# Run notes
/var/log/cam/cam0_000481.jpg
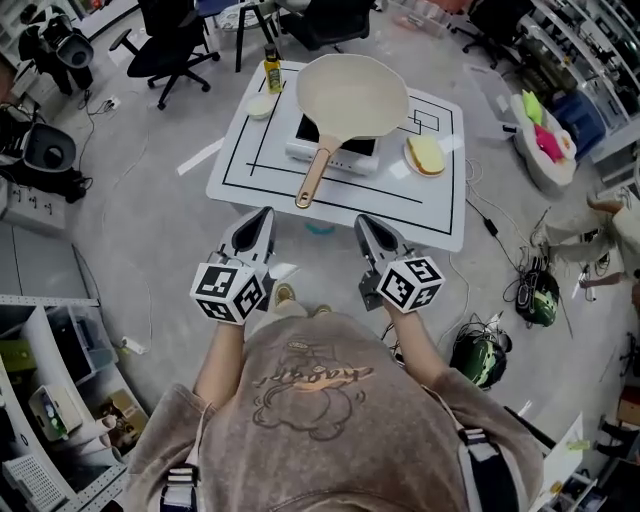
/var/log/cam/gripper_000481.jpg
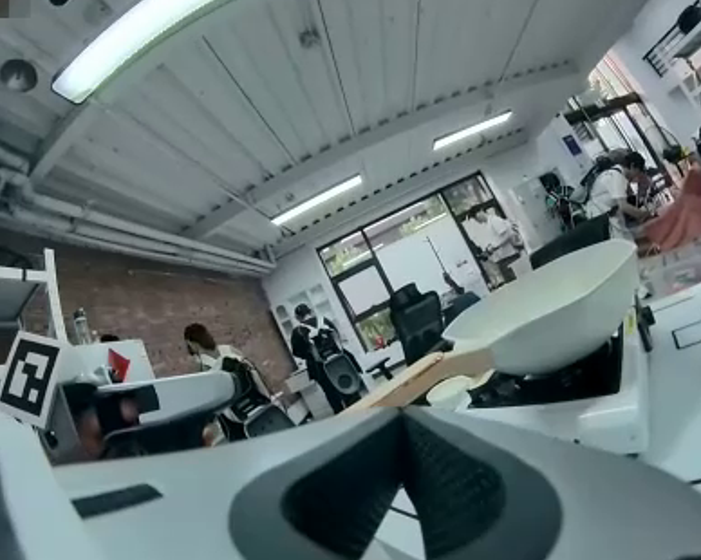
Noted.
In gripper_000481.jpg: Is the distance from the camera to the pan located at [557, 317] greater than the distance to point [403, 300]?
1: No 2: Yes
1: No
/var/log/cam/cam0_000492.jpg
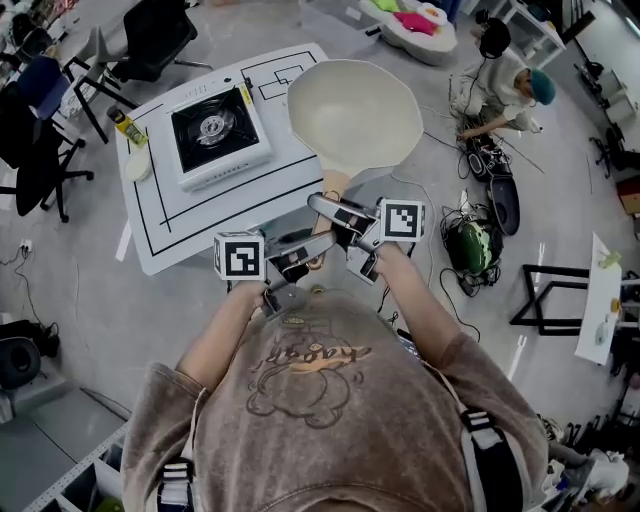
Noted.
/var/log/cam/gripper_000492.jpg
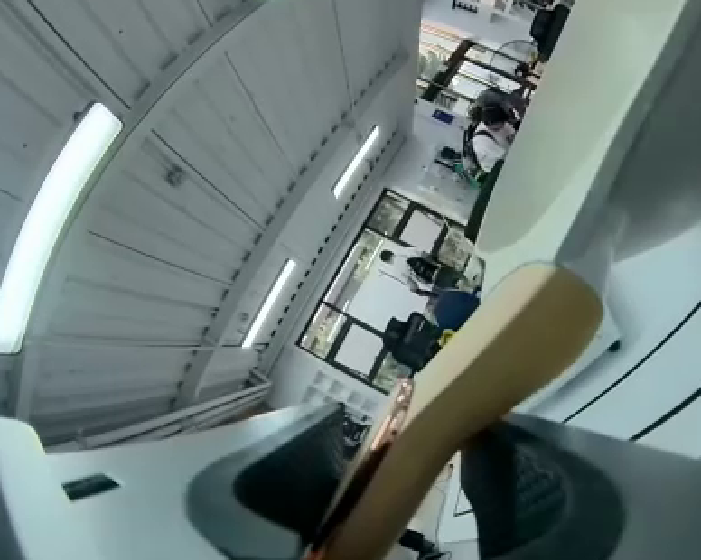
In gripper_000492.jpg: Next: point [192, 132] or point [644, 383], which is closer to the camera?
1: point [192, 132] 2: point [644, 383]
2: point [644, 383]
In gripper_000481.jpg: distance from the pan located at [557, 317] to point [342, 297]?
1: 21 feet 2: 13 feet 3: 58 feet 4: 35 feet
2: 13 feet
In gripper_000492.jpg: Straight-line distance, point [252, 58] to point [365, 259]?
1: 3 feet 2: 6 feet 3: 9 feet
3: 9 feet
